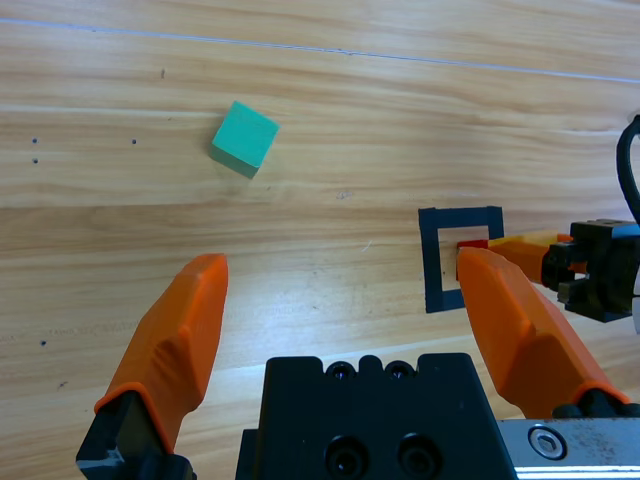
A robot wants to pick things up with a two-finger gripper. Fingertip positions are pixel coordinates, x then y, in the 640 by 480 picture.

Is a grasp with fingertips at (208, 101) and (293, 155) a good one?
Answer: Yes

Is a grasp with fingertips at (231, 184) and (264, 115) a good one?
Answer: Yes

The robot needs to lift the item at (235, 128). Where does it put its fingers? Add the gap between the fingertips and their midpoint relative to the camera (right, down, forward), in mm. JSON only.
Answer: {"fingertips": [[208, 127], [275, 164]], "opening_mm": 62, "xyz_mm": [-64, -82, 332]}

